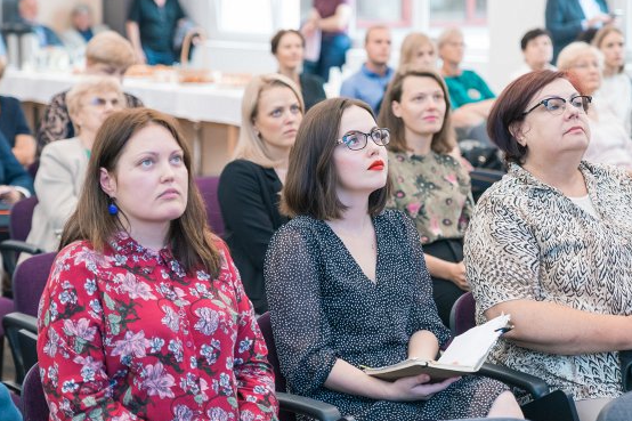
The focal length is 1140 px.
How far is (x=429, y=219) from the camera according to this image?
3.80 meters

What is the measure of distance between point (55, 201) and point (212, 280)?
200 centimetres

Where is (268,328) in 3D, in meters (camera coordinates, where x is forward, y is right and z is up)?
(2.71, -0.11, -0.28)

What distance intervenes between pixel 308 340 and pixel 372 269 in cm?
26

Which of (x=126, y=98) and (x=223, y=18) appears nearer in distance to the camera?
(x=126, y=98)

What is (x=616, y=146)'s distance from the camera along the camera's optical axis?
5575 mm

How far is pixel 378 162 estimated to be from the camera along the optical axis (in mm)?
2742

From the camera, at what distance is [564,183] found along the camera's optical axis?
2873 mm

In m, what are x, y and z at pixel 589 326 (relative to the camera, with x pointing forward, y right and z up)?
(2.62, 0.63, -0.27)

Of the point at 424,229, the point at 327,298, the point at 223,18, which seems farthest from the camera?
the point at 223,18

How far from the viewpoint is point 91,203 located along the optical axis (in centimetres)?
237

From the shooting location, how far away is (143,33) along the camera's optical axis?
40.8ft

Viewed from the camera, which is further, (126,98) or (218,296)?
(126,98)

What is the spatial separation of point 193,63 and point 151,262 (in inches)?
415

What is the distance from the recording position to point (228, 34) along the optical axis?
41.7 ft

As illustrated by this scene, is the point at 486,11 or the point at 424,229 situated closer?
the point at 424,229

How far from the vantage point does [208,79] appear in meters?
8.80

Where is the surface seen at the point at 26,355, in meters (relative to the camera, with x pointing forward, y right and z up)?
(3.22, -0.81, -0.40)

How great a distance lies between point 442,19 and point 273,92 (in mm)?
7331

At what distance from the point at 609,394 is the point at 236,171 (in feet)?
4.47

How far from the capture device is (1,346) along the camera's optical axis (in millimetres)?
4238

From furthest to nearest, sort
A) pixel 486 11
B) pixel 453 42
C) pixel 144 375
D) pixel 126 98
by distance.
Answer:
pixel 486 11 > pixel 453 42 > pixel 126 98 > pixel 144 375

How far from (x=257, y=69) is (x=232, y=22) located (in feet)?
2.88
